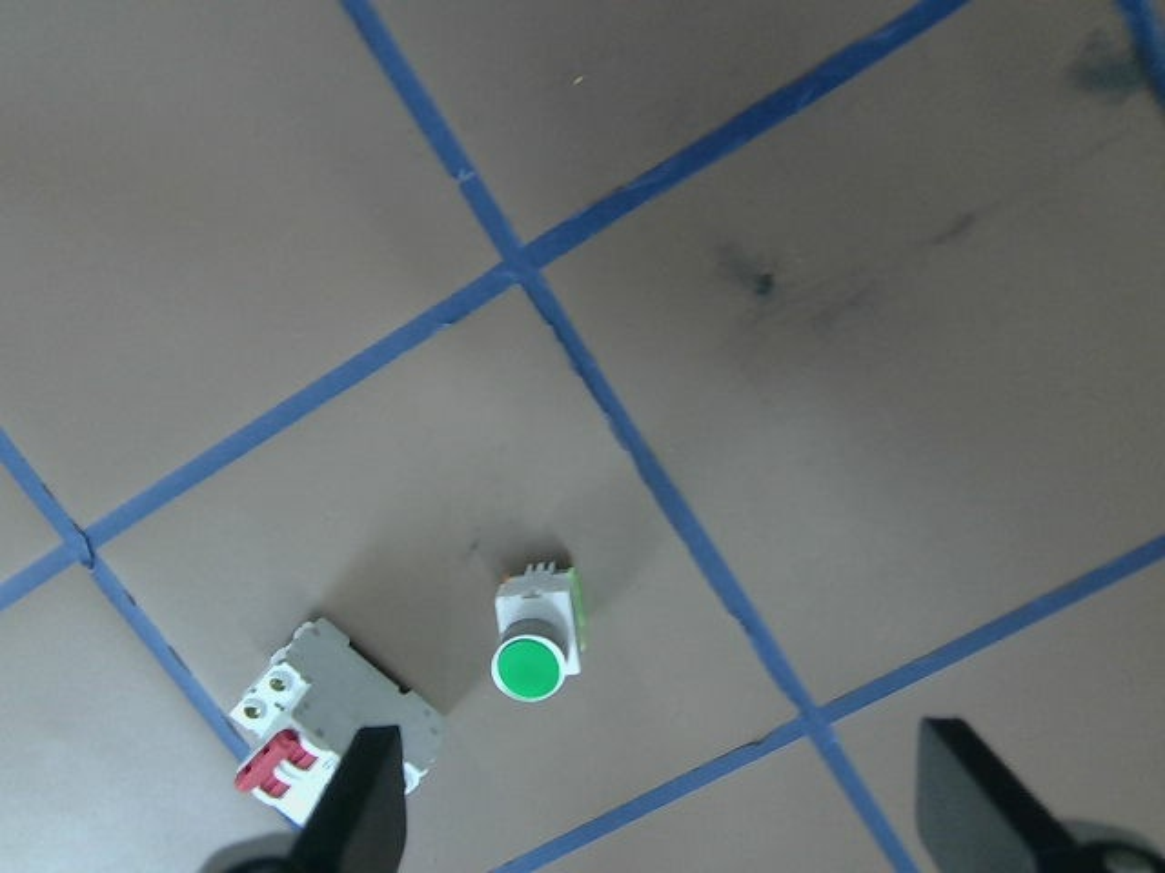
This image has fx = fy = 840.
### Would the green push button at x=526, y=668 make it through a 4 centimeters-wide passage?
Yes

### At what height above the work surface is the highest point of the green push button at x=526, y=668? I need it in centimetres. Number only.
3.7

